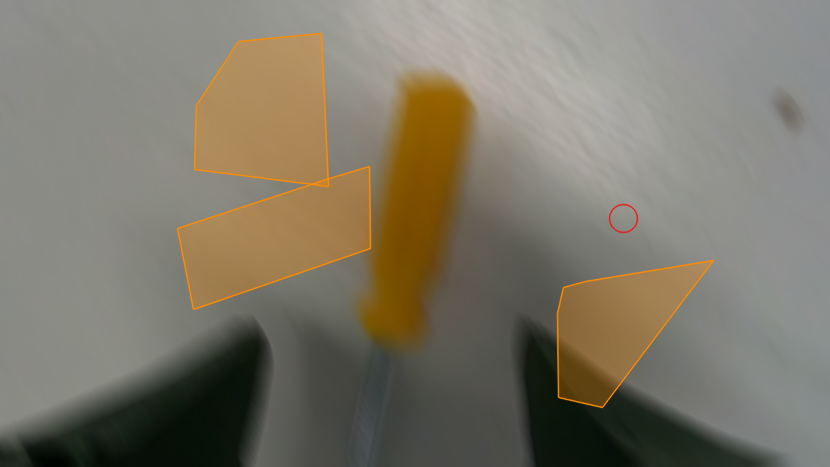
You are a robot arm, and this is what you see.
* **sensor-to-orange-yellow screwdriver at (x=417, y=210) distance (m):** 0.157
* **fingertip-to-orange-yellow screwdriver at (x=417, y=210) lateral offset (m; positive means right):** 0.006
